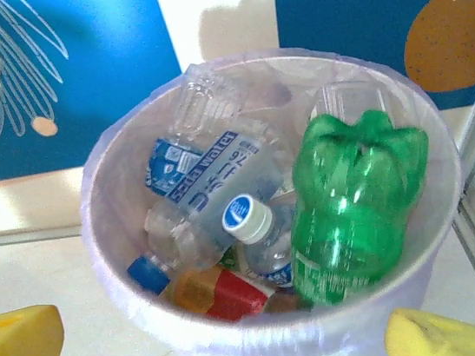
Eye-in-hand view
range to the blue label (millimetres):
257
which farther the green bottle vs the bin:
bin
width of the blue-and-white cap (millimetres):
36
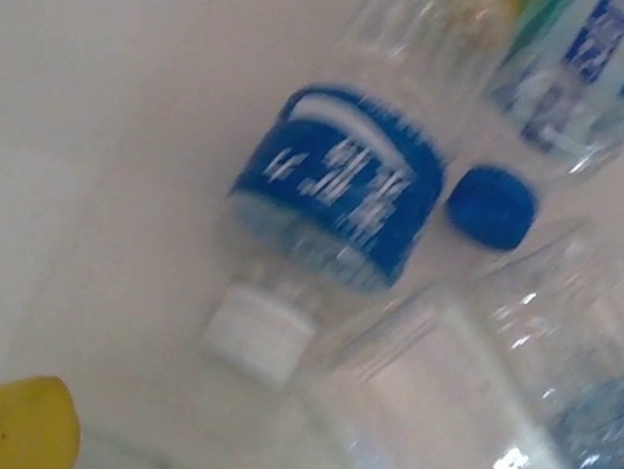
range to the white-capped bottle (millimetres):
180
width of the blue cap (millimetres):
31
